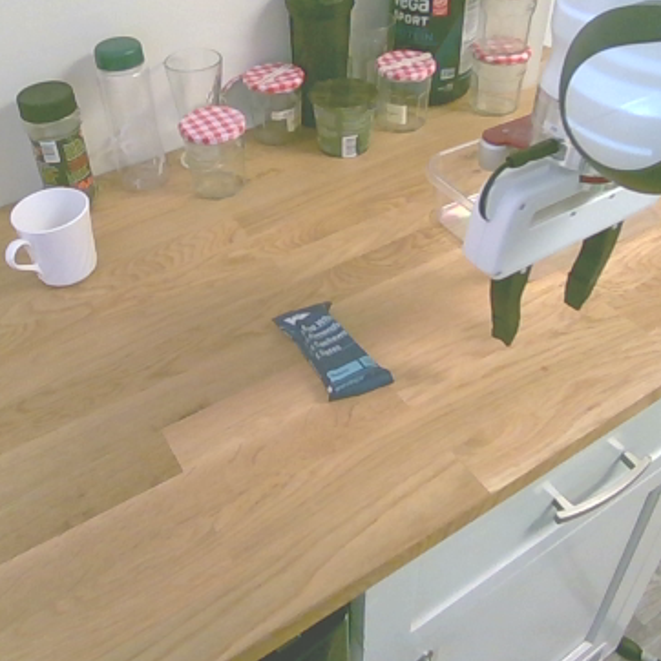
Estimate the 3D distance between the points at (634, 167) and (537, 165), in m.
0.135
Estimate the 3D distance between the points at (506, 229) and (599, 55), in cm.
16.0
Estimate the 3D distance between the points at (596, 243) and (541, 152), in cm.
15.1
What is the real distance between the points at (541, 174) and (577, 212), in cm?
5.9
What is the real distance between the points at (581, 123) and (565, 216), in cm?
16.2
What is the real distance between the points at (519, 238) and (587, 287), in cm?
15.7
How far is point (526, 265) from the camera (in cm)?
55.4
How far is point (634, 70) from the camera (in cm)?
35.5
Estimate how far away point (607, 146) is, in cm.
38.0
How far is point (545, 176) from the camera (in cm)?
50.6
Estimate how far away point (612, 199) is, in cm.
56.0
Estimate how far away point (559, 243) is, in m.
0.549
